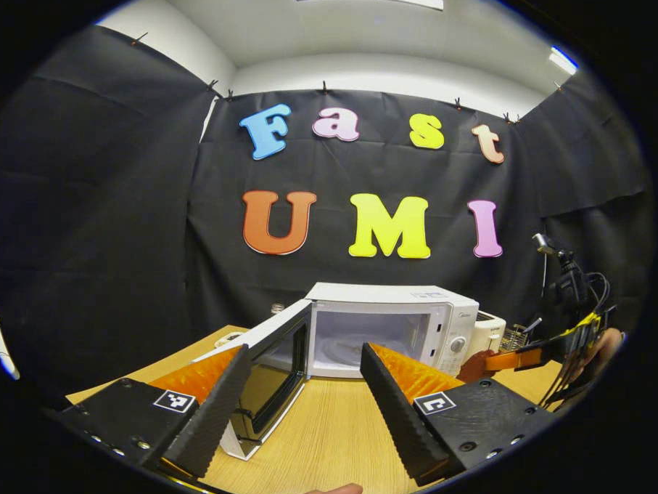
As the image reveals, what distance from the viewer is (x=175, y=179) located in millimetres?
756

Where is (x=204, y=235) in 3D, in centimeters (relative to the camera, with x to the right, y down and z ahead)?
(-50.8, -5.2, 85.0)

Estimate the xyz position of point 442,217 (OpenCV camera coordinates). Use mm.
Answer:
(482, -138, 890)

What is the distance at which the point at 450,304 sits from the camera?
419mm

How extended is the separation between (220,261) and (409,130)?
1.089 metres

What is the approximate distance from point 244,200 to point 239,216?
0.080 metres

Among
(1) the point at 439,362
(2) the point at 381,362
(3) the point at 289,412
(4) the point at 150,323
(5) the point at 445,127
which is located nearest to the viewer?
(2) the point at 381,362

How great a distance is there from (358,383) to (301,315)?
0.259 meters

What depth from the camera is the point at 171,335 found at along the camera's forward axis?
714 millimetres

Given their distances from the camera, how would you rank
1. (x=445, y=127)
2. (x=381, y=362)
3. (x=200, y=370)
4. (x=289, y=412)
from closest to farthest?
(x=200, y=370)
(x=381, y=362)
(x=289, y=412)
(x=445, y=127)

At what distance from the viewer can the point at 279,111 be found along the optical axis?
0.942 m

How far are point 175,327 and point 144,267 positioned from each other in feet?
1.020

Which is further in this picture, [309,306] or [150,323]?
[150,323]

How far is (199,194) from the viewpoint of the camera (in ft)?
2.811

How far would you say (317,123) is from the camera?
948 mm

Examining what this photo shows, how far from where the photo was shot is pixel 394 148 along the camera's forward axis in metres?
0.938

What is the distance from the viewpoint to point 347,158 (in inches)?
36.94

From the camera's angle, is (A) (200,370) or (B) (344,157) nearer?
(A) (200,370)

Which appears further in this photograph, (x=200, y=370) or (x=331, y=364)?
(x=331, y=364)

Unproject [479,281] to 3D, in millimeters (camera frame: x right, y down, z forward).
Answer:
(651, 167, 837)

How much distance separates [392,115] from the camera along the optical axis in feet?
3.087

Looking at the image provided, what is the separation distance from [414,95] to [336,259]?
3.759 ft

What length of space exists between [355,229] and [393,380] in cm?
82.4
